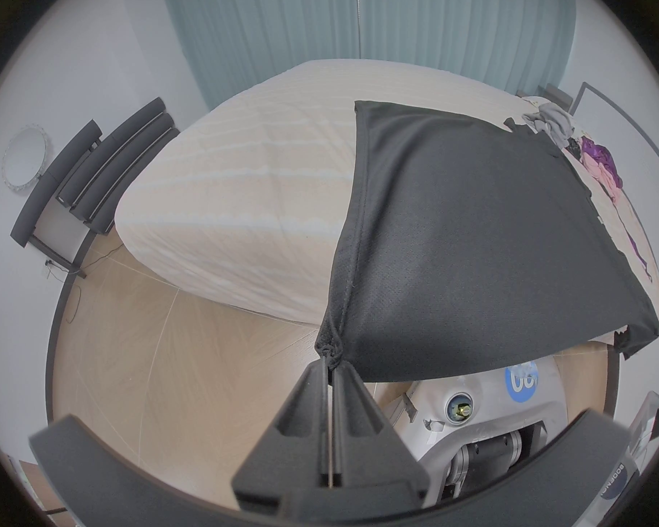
Pixel (256, 228) is less than 20 inches from camera, true? Return a boolean.
Answer:
true
Is pixel (256, 324) out past 30 inches from the camera? Return a boolean.
Answer:
false
Determine the additional camera distance of pixel (176, 319) over pixel (199, 270). (in inches) A rough figure will do. Leave out the unit.
Answer:
11
